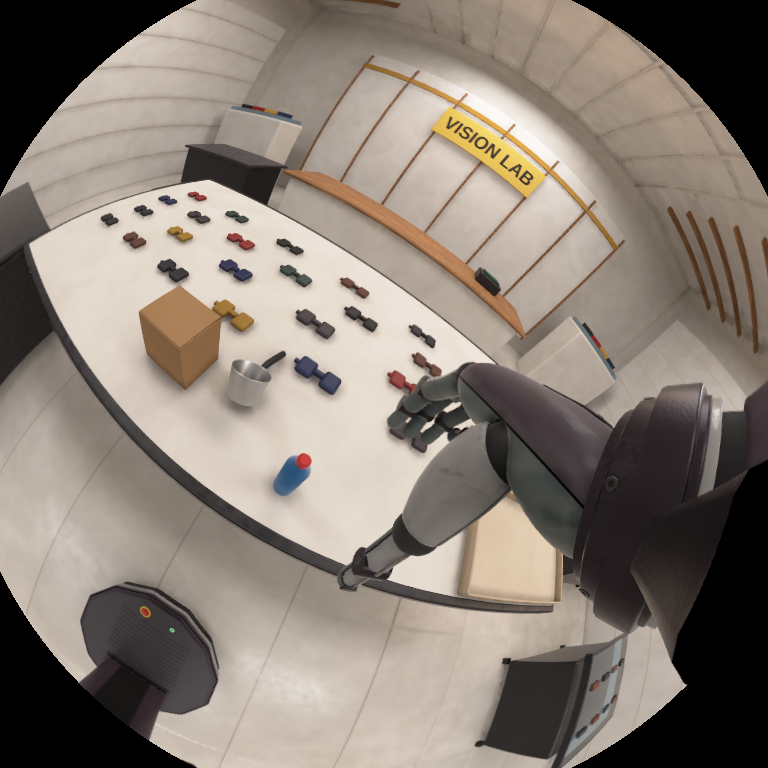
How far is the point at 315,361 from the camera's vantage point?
825 millimetres

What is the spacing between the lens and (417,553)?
9.0 centimetres

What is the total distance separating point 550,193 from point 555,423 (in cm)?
462.8

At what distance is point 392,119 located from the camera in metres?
2.49

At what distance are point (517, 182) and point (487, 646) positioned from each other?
535.2cm

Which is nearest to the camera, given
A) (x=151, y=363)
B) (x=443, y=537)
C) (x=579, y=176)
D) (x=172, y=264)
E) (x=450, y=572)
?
(x=443, y=537)

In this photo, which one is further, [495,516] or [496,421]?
[495,516]

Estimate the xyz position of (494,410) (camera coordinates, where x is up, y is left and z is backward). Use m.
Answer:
(-0.009, -0.039, -0.085)

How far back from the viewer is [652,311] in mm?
3028

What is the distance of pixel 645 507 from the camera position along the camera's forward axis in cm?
2.4

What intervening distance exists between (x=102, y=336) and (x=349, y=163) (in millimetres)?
4466

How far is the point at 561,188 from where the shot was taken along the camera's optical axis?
2.47 meters

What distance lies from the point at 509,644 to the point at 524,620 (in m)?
0.30

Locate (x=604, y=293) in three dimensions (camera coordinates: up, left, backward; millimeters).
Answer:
(1689, -4116, -3351)

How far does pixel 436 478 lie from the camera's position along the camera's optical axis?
84 millimetres

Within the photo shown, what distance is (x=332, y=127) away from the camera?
2.72 metres

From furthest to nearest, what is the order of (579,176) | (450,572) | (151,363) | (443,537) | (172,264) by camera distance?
(579,176), (172,264), (450,572), (151,363), (443,537)

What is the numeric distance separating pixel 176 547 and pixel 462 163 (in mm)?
5051

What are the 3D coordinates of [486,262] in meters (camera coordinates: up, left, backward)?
(2.012, -1.697, -3.710)

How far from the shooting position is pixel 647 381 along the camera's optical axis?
2.78m

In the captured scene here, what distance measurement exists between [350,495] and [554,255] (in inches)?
179.47

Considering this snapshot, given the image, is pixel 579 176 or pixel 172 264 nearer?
pixel 172 264

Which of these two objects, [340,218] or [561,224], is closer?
[340,218]
